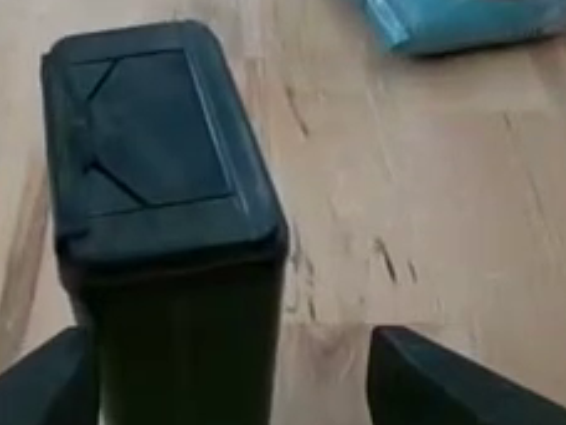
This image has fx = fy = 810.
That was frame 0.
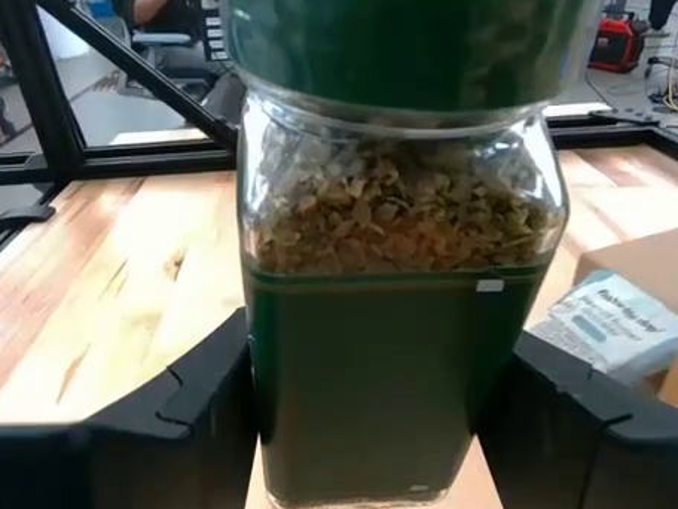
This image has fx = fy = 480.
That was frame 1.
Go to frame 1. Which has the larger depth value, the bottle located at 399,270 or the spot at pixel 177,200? Probably the spot at pixel 177,200.
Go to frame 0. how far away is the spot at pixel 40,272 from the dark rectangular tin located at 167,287 I'd say 11.8 centimeters.
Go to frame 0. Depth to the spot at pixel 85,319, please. The camera is 10.5 centimeters from the spot at pixel 85,319.
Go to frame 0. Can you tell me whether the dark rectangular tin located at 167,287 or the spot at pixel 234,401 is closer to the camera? Going with the dark rectangular tin located at 167,287.
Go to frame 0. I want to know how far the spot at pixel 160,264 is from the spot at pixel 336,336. Close to 10.4 centimeters.
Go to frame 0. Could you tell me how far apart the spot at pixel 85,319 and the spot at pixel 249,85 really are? I'd say 17.9 centimeters.
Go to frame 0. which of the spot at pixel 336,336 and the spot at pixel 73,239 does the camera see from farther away the spot at pixel 336,336
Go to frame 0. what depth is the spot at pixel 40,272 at It's 21.0 centimeters away.
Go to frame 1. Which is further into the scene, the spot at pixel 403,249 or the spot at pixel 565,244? The spot at pixel 565,244 is further away.
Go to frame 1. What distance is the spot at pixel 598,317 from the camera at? It's 28.0 centimeters away.
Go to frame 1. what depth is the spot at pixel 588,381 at About 7.2 centimeters.
